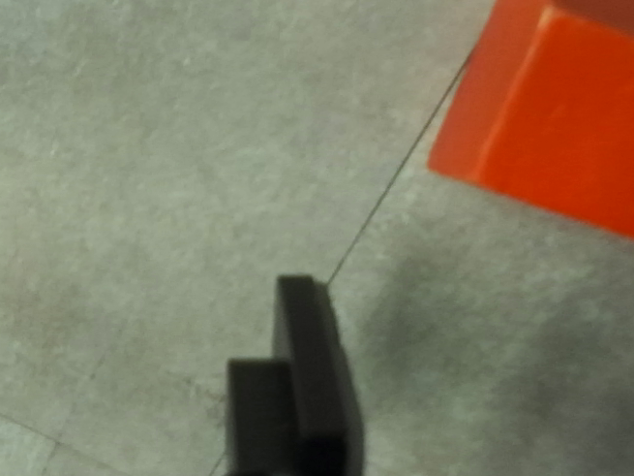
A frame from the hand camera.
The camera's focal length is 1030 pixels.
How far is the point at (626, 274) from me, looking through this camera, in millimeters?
181 millimeters
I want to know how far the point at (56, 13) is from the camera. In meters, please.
0.164 meters
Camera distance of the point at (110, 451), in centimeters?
19.4 centimeters
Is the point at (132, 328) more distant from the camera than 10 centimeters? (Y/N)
Y
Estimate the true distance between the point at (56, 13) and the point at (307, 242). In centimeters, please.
5.6 centimeters
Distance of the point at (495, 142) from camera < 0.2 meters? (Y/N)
Y
